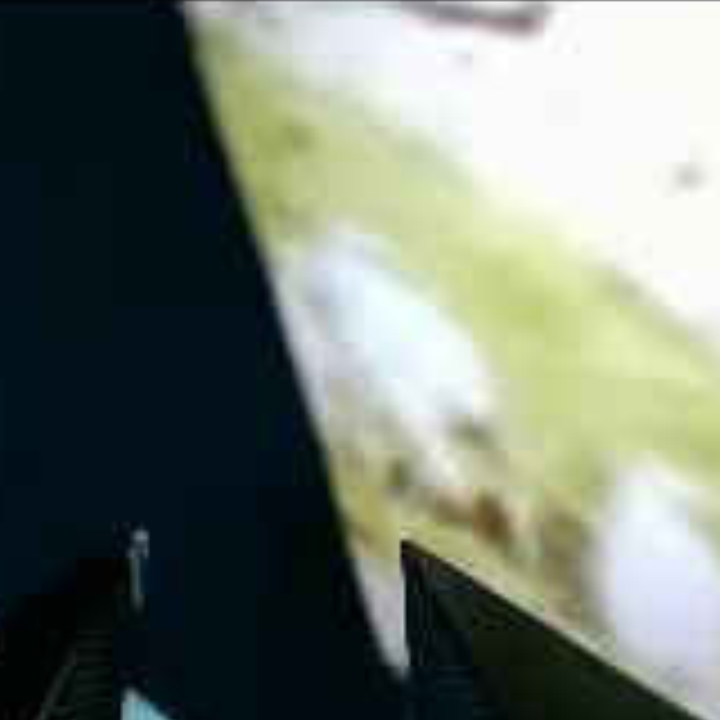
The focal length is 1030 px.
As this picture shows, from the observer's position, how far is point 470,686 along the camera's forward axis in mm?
153

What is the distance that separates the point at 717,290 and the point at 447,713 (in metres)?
0.077

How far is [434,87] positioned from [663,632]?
0.109 metres

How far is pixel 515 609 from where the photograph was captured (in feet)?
0.535

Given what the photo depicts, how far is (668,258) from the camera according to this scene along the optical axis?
16.1 centimetres

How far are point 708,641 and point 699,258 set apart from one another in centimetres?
7.5

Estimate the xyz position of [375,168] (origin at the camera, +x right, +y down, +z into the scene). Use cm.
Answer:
(0.3, -3.4, 18.6)

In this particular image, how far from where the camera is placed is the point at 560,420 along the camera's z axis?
18.8 centimetres

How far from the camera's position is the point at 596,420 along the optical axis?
18.3 centimetres

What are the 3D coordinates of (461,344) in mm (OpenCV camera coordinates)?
(19, -3, 194)

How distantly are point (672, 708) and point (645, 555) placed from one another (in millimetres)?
62

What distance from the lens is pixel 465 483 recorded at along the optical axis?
8.29 inches

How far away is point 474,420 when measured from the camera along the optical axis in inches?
7.91

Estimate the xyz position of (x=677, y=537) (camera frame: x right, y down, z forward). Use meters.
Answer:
(0.055, 0.031, 0.185)

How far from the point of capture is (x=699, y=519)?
180 millimetres

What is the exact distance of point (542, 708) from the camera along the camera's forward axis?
0.429ft

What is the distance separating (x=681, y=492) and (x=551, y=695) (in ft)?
0.191
